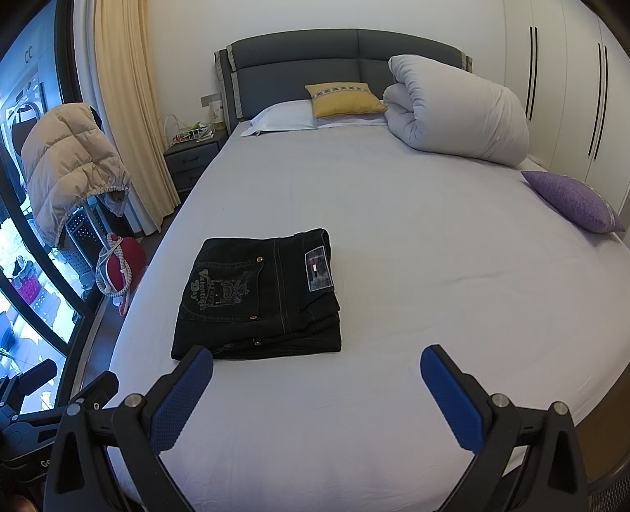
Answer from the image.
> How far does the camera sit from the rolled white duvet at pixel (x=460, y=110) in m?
0.702 m
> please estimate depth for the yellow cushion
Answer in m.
1.182 m
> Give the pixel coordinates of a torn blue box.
not found
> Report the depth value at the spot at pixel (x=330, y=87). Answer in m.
1.233 m
